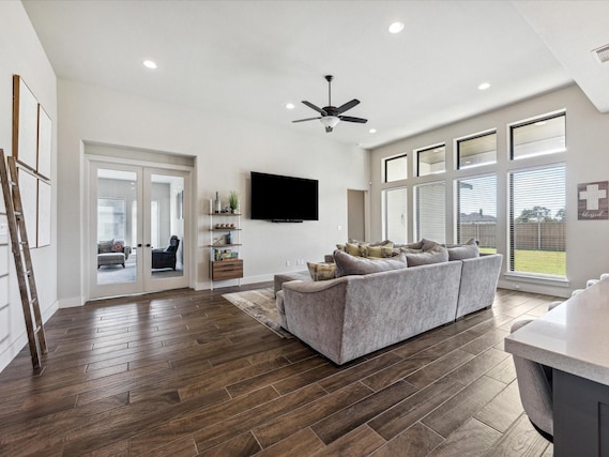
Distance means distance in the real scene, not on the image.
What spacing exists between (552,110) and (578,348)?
5.68 metres

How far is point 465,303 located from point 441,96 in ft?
11.3

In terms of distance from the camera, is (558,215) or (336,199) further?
(336,199)

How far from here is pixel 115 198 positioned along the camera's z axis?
16.1 ft

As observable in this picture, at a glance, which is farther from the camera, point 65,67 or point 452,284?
point 65,67

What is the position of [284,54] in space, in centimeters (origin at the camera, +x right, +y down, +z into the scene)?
(-26, -224, 365)

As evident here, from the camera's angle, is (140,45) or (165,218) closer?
(140,45)

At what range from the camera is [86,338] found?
122 inches

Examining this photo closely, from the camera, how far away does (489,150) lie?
5564mm

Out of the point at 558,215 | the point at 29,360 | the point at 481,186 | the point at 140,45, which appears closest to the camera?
the point at 29,360

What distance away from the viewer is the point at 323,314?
2408 mm

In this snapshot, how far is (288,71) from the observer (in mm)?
4041

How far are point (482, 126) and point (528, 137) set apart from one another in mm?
809

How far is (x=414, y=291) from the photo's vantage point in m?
2.71

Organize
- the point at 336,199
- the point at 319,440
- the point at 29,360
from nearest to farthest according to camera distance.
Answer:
the point at 319,440 < the point at 29,360 < the point at 336,199

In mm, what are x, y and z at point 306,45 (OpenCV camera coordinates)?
(32, -2232, 3457)

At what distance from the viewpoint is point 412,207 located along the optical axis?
692 centimetres

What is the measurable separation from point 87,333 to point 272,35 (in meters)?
3.99

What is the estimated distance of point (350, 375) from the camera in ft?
7.33

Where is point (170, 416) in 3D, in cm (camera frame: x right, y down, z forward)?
(-84, 119, 181)

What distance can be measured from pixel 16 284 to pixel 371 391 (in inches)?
132

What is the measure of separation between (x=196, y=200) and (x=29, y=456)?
4.23 m

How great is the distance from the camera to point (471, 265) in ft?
11.0
